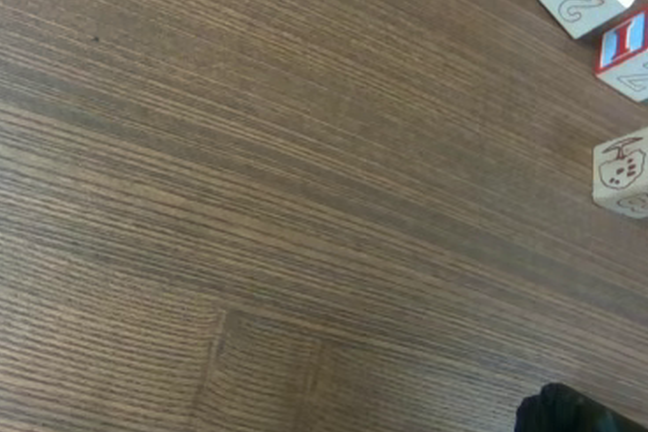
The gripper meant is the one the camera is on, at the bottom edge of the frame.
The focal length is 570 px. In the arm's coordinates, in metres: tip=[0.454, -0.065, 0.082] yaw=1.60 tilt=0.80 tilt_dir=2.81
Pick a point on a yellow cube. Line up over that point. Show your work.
Yellow cube: at (647, 163)
Where the gripper would land: (149, 398)
Error right in the picture: about 0.207 m
Error up in the picture: about 0.099 m
Picture right, in the arm's axes = (cos(yaw), sin(yaw)) = (cos(1.60), sin(1.60)) = (-0.029, 1.000)
Picture up, in the arm's axes = (-sin(yaw), cos(yaw)) = (-1.000, -0.029)
Move = error right * picture right + error up * picture up = 0.207 * (-0.029, 1.000) + 0.099 * (-1.000, -0.029) = (-0.105, 0.204) m
Target = tip + move = (0.454, -0.065) + (-0.105, 0.204) = (0.349, 0.139) m
Length of the move = sqrt((-0.105)^2 + 0.204^2) = 0.229 m
Lined up before the move (within 0.02 m)? 0.229 >= 0.02, so no
